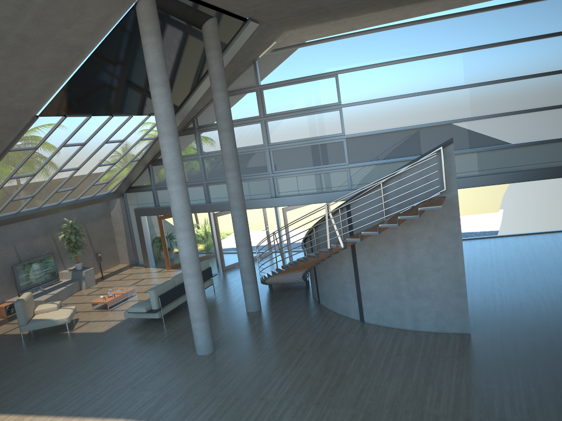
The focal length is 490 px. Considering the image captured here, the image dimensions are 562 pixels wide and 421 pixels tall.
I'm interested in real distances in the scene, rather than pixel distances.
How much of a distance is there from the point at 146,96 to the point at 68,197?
5.20 m

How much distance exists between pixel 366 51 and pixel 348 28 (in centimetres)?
164

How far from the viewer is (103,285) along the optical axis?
16.7 m

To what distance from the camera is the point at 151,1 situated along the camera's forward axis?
887 centimetres

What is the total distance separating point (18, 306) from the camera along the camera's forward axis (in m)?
12.0

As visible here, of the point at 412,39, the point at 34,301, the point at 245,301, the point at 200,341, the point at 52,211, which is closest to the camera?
the point at 200,341

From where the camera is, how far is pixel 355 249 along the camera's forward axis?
395 inches

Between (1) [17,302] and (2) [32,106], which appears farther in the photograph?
(1) [17,302]

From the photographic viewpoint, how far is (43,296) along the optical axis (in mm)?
14897

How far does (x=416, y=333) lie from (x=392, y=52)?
807cm

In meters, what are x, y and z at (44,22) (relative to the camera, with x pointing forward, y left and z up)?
(7.90, 3.84, 3.06)

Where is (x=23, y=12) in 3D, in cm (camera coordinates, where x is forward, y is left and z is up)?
(745, 394, 303)

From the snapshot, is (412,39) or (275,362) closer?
(275,362)

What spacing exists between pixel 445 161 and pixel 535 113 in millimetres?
6273

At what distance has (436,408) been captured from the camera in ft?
22.5

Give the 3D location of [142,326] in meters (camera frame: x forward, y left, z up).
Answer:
(11.94, 3.40, -2.86)

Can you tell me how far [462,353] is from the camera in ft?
27.3

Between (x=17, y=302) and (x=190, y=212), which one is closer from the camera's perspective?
(x=190, y=212)

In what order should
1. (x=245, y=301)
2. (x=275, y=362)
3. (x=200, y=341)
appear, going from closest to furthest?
(x=275, y=362) < (x=200, y=341) < (x=245, y=301)

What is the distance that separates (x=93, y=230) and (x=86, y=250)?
84cm

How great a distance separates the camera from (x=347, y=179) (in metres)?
14.6

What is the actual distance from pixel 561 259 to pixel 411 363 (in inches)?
264

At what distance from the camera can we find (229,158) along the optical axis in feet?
37.3
